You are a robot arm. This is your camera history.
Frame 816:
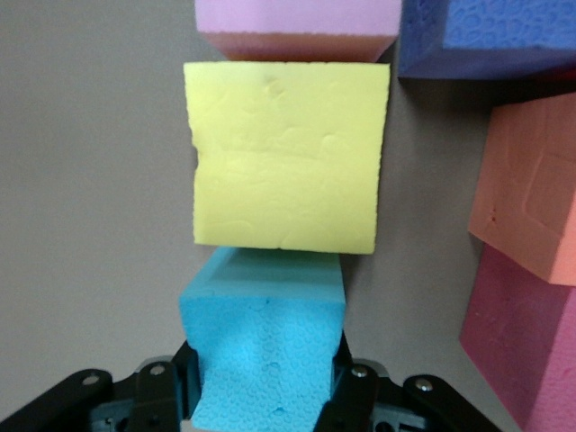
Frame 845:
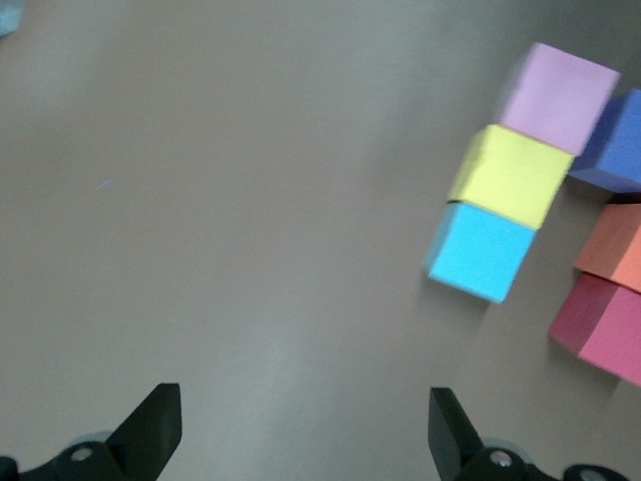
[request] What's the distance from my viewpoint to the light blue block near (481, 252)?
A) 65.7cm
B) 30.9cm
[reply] B
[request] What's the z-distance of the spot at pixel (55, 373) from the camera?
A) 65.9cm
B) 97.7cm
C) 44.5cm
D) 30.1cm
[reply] C
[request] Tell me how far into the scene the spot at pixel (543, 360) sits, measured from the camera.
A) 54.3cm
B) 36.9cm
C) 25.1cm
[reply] B
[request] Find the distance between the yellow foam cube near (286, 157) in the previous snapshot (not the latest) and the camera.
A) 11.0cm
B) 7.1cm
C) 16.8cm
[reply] A
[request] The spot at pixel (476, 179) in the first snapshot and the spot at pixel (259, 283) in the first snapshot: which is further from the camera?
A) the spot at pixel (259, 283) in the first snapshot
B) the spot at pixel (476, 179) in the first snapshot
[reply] B
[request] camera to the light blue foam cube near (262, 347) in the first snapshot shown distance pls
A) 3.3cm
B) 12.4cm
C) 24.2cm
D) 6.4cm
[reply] B
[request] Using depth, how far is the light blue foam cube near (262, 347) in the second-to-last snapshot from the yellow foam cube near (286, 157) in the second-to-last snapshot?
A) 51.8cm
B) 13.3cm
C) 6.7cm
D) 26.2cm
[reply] C
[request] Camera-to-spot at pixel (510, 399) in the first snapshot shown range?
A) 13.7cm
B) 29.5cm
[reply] A
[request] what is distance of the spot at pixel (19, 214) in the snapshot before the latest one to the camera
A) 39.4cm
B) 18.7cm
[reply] B
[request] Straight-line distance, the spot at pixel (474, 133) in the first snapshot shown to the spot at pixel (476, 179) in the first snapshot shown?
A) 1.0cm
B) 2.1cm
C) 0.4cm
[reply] B
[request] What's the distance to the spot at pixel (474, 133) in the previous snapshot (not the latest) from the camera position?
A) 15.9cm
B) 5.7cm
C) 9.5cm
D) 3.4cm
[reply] A
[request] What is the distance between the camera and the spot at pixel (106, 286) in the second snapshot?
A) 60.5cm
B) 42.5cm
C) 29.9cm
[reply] B
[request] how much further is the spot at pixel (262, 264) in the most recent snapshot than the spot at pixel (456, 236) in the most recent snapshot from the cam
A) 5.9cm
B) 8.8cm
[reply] B
